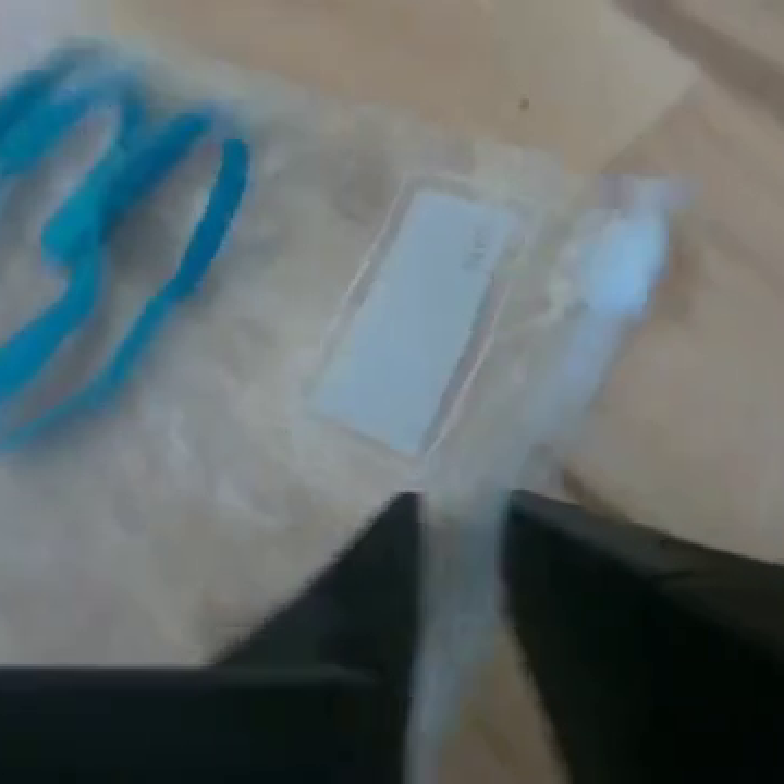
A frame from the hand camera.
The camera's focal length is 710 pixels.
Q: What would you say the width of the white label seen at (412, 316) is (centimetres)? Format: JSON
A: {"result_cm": 2.0}
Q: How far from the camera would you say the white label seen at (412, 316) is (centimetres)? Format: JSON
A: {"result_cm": 12.6}
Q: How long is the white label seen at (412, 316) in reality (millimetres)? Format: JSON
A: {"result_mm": 47}
